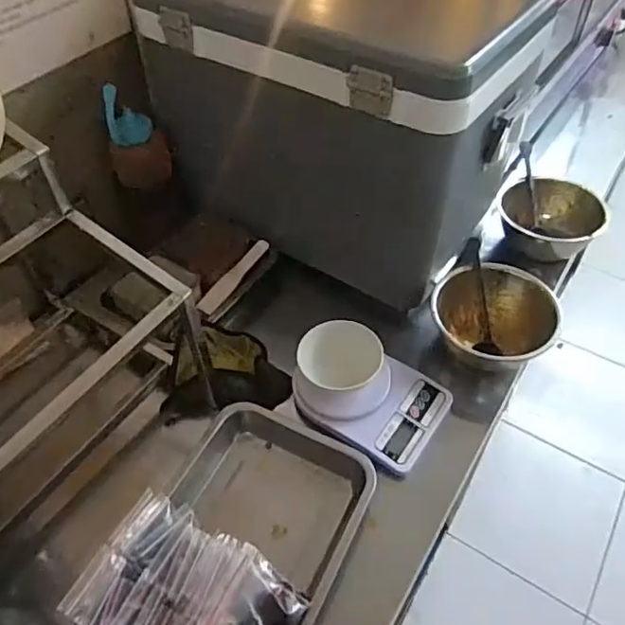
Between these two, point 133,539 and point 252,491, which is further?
point 252,491

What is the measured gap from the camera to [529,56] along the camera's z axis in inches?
27.29

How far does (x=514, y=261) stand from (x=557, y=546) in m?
0.864

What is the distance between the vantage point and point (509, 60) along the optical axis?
0.633 metres

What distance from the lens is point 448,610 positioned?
1388mm

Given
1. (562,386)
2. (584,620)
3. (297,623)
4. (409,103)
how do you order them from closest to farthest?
(297,623) → (409,103) → (584,620) → (562,386)

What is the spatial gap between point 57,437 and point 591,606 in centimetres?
128.8

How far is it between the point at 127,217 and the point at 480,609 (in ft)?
4.080

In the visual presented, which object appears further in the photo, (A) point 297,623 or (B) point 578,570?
(B) point 578,570

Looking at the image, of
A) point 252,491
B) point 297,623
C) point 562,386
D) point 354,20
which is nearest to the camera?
point 297,623

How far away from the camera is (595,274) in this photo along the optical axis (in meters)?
2.121

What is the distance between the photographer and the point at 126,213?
0.891m

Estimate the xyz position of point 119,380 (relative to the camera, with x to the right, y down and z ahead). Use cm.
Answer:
(-28.2, 9.9, 81.0)

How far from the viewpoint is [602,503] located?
142.4 centimetres

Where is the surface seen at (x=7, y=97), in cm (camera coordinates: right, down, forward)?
(-36.6, -25.8, 66.4)

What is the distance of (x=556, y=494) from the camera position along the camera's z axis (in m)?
1.441

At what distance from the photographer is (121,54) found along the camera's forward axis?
827mm

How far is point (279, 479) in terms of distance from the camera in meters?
0.675

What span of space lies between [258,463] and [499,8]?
0.723 m

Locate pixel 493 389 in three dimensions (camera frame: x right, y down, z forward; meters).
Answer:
(0.264, 0.112, 0.808)

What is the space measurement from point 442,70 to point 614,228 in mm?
2144

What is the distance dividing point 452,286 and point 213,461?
1.374ft

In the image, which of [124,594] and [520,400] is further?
[520,400]
